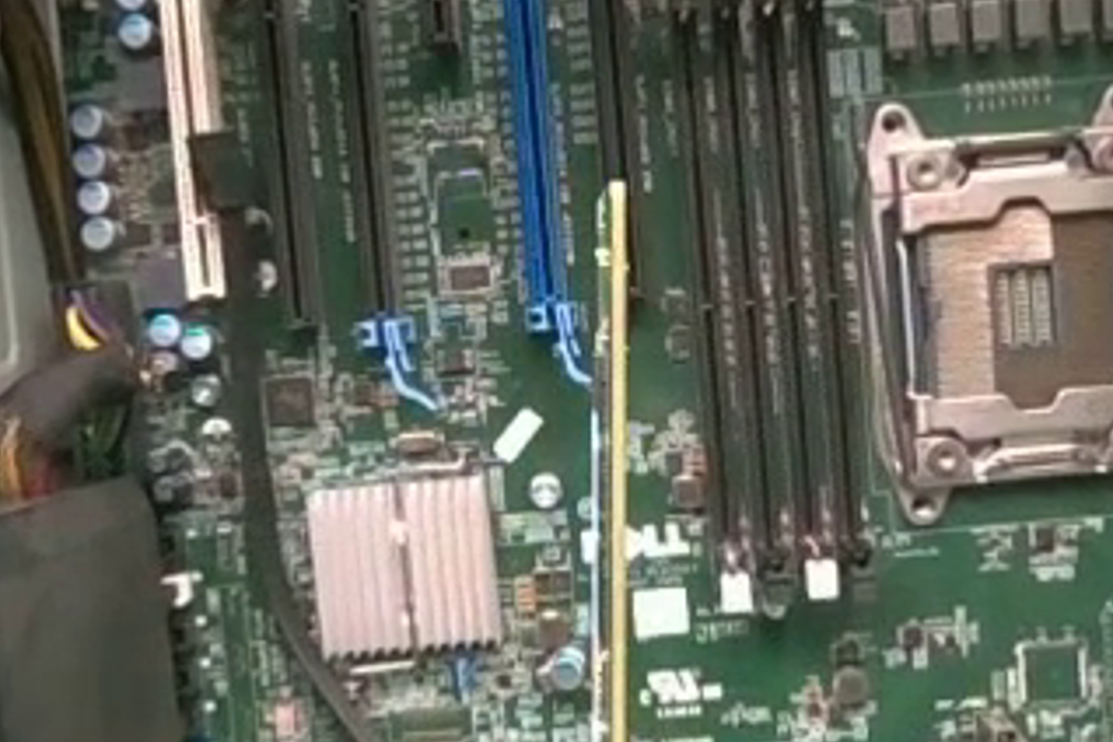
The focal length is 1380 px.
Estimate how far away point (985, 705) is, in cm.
34.5
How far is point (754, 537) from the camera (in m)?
0.34
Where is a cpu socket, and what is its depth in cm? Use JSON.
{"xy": [1023, 250], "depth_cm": 33.4}
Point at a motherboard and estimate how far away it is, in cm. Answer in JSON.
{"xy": [953, 15], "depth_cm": 32.9}
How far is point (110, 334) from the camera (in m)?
0.31
